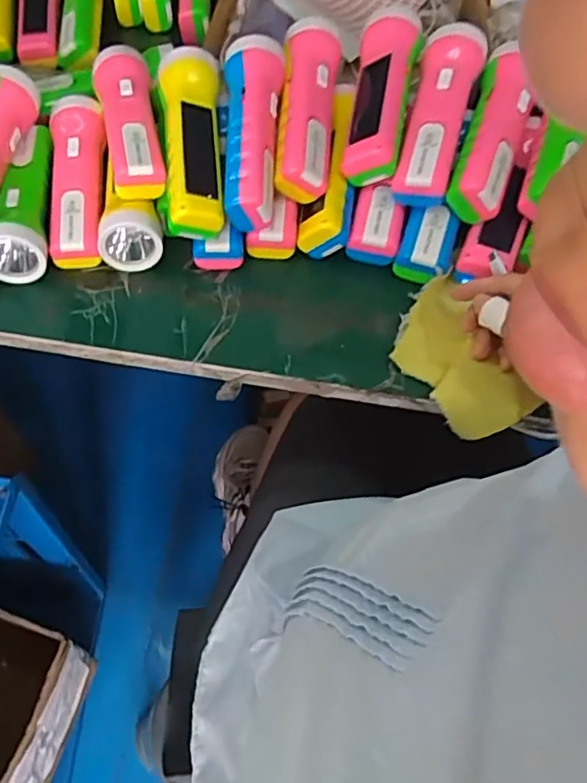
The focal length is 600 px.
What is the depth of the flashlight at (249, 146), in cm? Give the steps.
Endpoints: (253, 34), (253, 231)
Real size ≈ 16.5 cm
Size in the image = 231 - 34 = 197 px
Depth = focal length * real size / size in the image = 600 * 16.5 / 197 = 50.3 cm
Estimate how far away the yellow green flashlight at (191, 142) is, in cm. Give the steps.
Endpoints: (187, 46), (193, 239)
Real size ≈ 16.0 cm
Size in the image = sqrt((193 - 187)^2 + (239 - 46)^2) = 193 px
Depth = focal length * real size / size in the image = 600 * 16.0 / 193 = 49.7 cm
